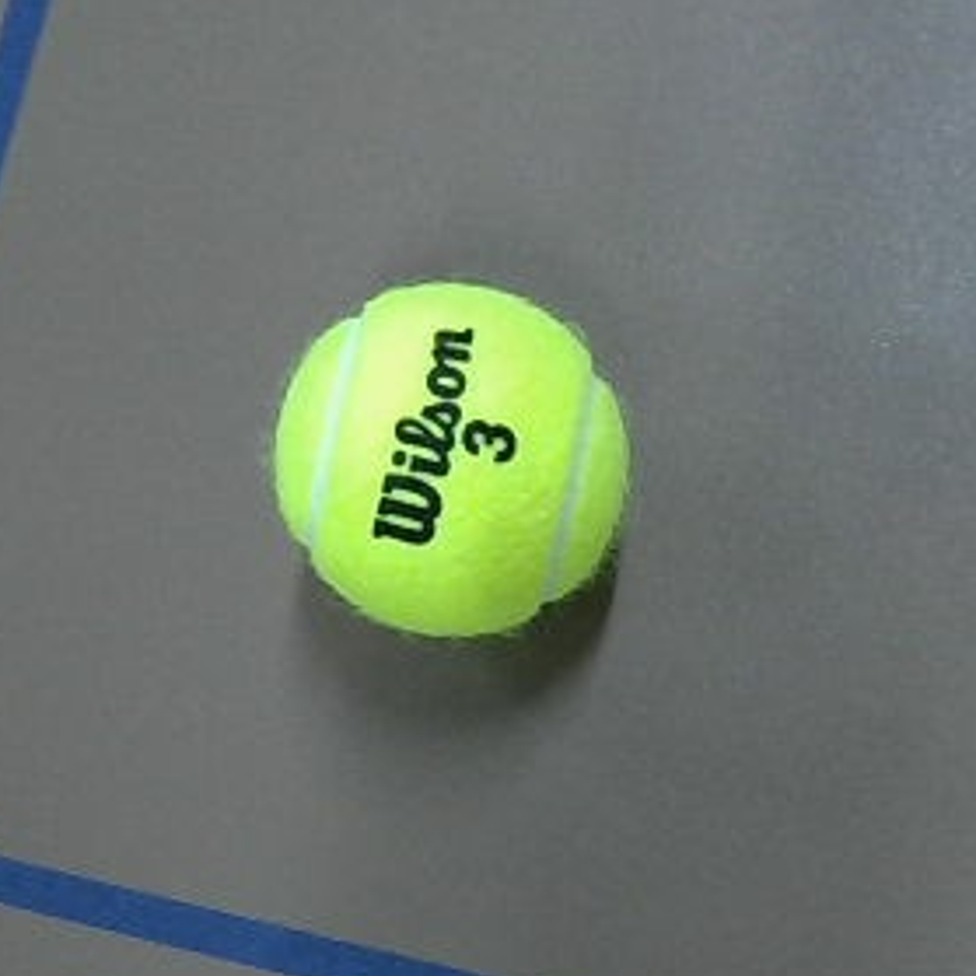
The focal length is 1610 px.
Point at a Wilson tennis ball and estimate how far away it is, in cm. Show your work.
Pixel: (449, 428)
Endpoints: (274, 460), (627, 460)
Apparent size = 627 − 274 = 353 px
Physical size ≈ 6.7 cm
Distance from the camera = focal length × physical size / apparent size = 1610 × 6.7 / 353 = 30.6 cm
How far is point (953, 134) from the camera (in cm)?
35.3
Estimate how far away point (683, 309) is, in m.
0.355
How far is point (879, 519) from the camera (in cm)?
34.7
